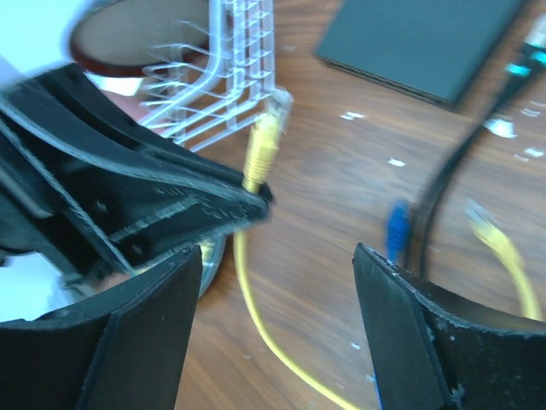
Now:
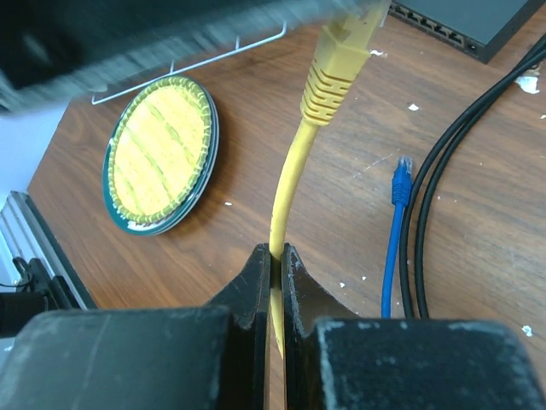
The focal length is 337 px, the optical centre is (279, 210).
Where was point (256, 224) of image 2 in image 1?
[268, 290]
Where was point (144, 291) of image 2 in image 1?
hidden
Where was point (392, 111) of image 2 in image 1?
[379, 169]
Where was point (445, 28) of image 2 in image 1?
[411, 88]
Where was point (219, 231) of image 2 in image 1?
[237, 300]
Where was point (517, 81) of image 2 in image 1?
[490, 127]
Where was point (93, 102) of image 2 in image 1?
hidden
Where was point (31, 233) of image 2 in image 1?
hidden
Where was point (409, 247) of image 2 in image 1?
hidden
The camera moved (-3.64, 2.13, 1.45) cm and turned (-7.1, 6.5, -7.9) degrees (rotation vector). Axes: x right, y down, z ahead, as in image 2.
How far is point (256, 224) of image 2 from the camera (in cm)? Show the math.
Match in image 1: (268, 290)
Lens distortion: small
Corrected for the turn = (268, 290) rotated by (7.1, -6.5, 7.9) degrees = (222, 243)
Shift in x = 222 - 256 = -34 px
Pixels from centre = 222 - 279 = -57 px
Depth = (focal length · move right - pixels from centre · move ahead) / shift = (337 · (-3.64) - (-57) · 1.45) / (-34) = (-1226.68 - (-82.65)) / (-34) = -1144.03 / (-34) = 33.6 cm
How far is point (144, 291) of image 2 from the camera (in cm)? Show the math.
Match in image 1: hidden, so can't triangulate
Depth ≈ 41.0 cm
